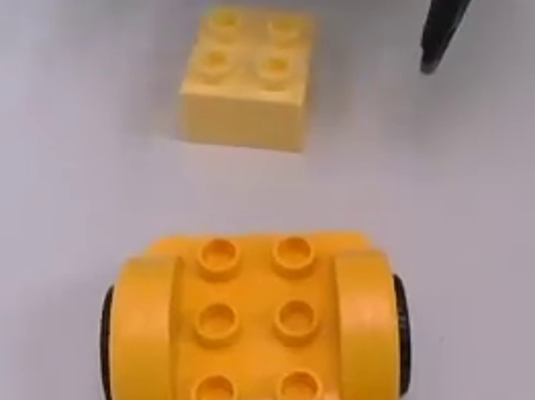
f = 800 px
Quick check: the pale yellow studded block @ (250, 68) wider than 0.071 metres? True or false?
False.
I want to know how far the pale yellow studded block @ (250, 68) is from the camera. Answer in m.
0.215 metres.
